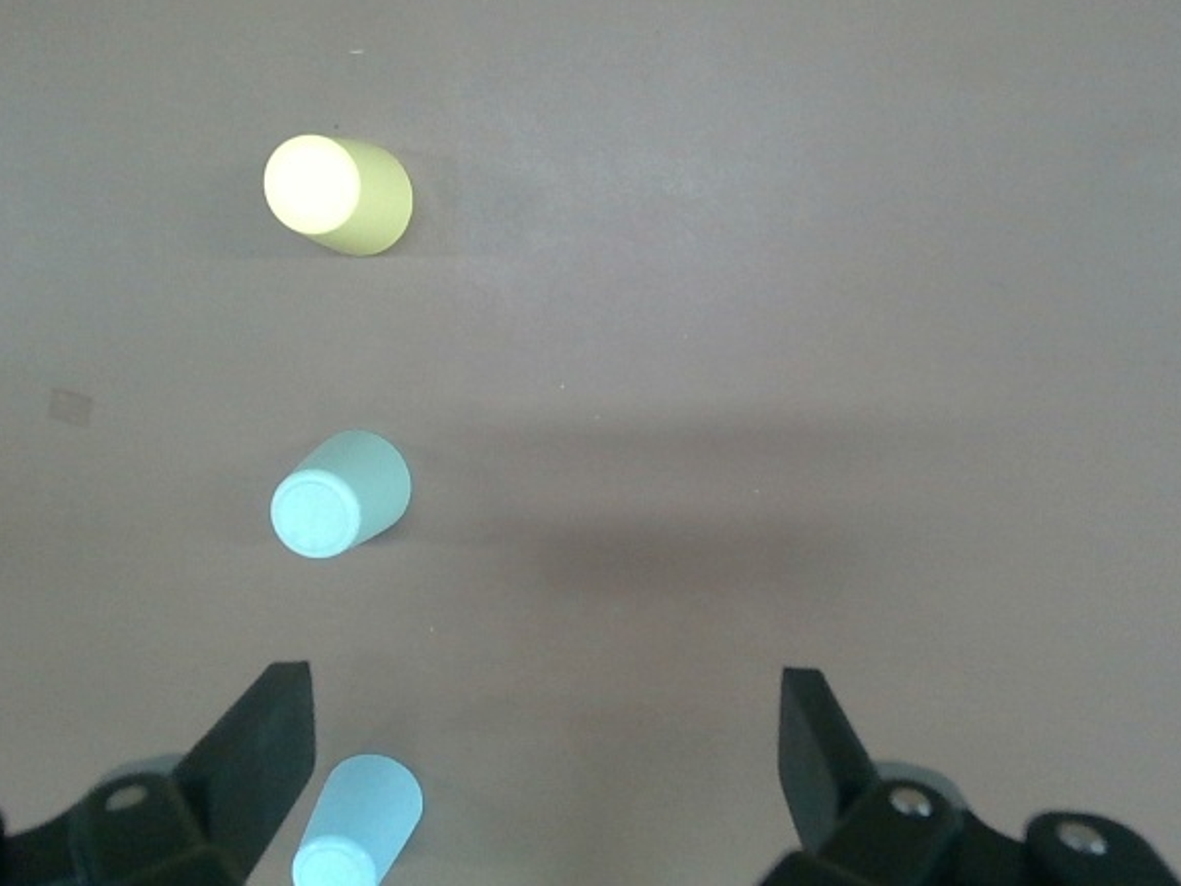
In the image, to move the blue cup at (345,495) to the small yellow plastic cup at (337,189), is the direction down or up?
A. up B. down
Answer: A
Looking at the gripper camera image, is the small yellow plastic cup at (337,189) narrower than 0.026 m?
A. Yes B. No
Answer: B
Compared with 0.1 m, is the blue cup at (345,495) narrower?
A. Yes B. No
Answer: A
